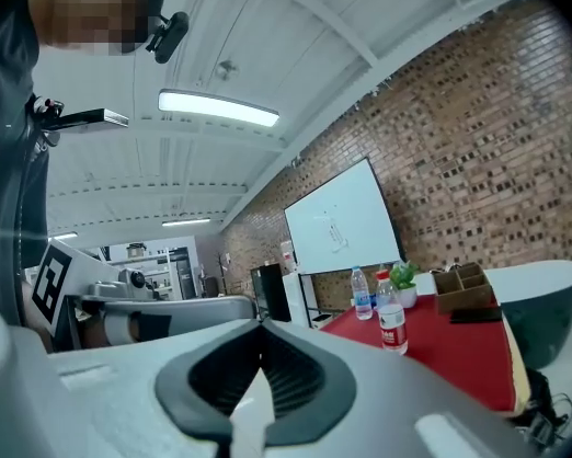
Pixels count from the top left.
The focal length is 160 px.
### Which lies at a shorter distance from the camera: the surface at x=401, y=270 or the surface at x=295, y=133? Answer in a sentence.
The surface at x=401, y=270 is closer.

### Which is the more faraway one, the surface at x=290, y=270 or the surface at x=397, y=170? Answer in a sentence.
I think the surface at x=290, y=270.

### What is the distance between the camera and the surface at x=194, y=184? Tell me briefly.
Approximately 3.01 m.

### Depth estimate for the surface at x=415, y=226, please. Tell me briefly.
1.33 m from the camera.

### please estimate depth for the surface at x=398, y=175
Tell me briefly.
Close to 1.42 m.

